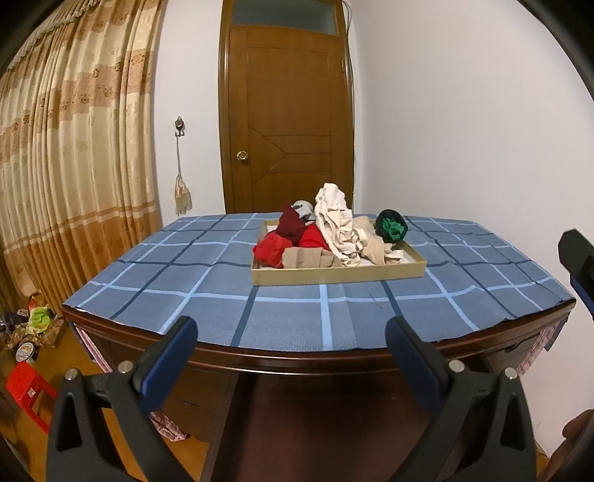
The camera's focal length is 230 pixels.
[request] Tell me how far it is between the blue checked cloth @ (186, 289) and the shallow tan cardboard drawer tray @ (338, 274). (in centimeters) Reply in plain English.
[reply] The straight-line distance between the blue checked cloth @ (186, 289) and the shallow tan cardboard drawer tray @ (338, 274) is 25.4 cm.
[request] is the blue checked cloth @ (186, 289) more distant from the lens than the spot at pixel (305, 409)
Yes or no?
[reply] yes
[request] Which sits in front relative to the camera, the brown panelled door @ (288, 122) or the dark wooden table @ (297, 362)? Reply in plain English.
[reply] Comparing the brown panelled door @ (288, 122) with the dark wooden table @ (297, 362), the nearer to the camera is the dark wooden table.
